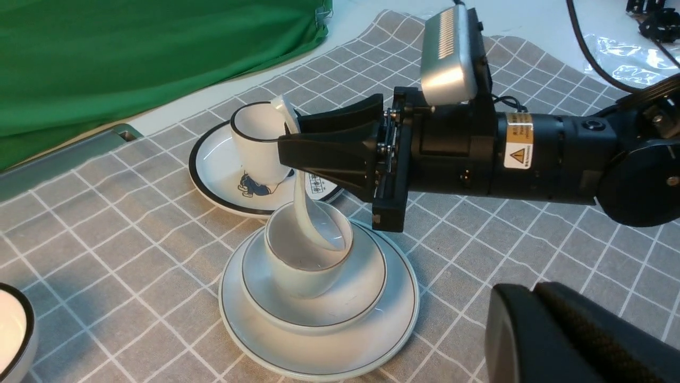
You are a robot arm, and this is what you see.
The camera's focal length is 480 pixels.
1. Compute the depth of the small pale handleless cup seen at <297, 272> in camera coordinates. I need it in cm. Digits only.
38.0
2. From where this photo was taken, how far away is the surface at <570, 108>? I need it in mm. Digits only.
747
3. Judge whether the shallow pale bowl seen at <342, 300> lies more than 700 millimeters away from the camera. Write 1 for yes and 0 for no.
0
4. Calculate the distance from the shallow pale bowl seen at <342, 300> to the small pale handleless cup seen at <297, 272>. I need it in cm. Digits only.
7.5
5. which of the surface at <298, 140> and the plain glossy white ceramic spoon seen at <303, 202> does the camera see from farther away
plain glossy white ceramic spoon seen at <303, 202>
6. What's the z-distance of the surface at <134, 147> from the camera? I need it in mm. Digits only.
594
